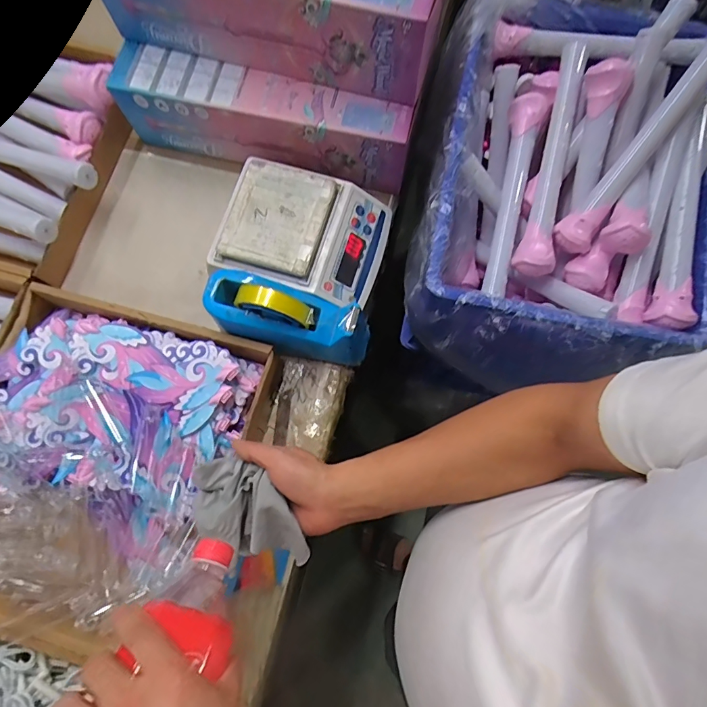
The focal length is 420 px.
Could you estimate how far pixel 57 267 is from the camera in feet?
2.026

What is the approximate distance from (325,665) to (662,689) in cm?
121.2

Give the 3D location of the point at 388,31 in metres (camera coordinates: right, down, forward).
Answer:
(0.039, -0.357, 0.471)

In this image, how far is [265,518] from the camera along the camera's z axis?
395 millimetres

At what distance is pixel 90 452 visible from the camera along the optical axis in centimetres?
51.0

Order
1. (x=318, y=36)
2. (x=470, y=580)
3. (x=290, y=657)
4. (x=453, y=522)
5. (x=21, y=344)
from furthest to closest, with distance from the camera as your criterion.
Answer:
1. (x=290, y=657)
2. (x=21, y=344)
3. (x=318, y=36)
4. (x=453, y=522)
5. (x=470, y=580)

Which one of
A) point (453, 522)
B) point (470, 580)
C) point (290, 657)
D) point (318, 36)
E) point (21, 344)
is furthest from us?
point (290, 657)

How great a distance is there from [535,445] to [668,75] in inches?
26.11

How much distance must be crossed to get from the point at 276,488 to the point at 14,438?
370 mm

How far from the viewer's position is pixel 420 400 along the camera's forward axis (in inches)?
42.52

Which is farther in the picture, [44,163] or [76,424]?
[44,163]

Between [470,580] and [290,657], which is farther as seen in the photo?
[290,657]

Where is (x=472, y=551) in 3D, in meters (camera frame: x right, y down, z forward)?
(0.089, 0.147, 0.316)

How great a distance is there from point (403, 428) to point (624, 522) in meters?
1.009

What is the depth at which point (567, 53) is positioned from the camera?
599 mm

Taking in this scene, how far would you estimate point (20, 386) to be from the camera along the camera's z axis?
0.547m

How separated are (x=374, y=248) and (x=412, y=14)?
265 millimetres

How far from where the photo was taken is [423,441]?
14.89 inches

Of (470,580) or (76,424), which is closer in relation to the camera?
(470,580)

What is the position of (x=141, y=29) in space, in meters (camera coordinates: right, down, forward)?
(-0.285, -0.436, 0.572)

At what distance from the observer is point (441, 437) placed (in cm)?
37.2

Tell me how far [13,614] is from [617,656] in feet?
1.920

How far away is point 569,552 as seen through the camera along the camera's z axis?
0.878ft
